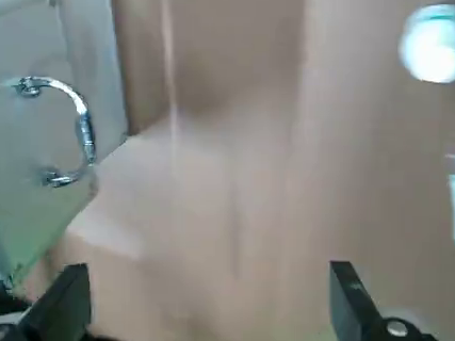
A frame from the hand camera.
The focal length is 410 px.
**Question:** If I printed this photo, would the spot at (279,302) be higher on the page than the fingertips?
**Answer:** no

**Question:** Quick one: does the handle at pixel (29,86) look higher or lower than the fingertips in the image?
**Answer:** higher

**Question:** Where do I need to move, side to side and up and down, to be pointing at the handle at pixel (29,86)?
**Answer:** left 7.7 inches, up 2.3 inches

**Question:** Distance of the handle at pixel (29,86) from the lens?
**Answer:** 15.9 inches

